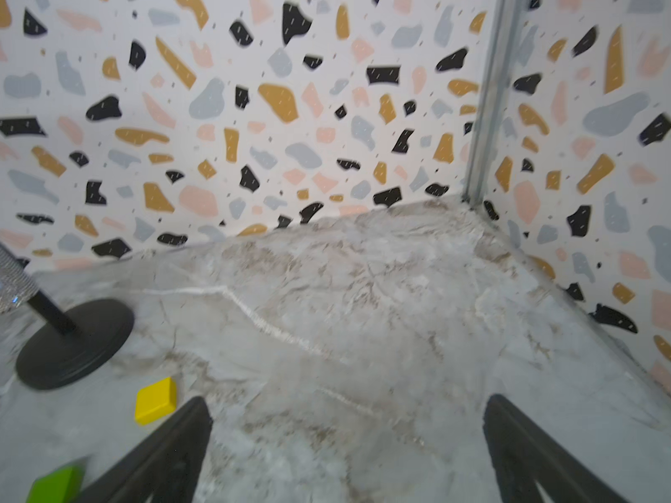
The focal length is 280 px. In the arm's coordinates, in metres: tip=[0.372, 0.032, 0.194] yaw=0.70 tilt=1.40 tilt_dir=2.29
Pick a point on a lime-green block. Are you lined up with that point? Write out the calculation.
Lime-green block: at (64, 486)
Spot straight below the gripper: below the image
Gap right in the image ≈ -0.246 m
Gap up in the image ≈ 0.034 m
Image right, in the arm's axes = (cos(yaw), sin(yaw)) = (cos(0.70), sin(0.70)) = (0.765, 0.644)
Image up, in the arm's axes = (-sin(yaw), cos(yaw)) = (-0.644, 0.765)
Move = gap right × image right + gap up × image up = -0.246 × (0.765, 0.644) + 0.034 × (-0.644, 0.765) = (-0.210, -0.132) m
Target = tip + move = (0.372, 0.032) + (-0.210, -0.132) = (0.162, -0.100) m
Distance to move = √((-0.210)² + (-0.132)²) = 0.248 m
Lined up (within 0.02 m)? 0.248 ≥ 0.02, so no
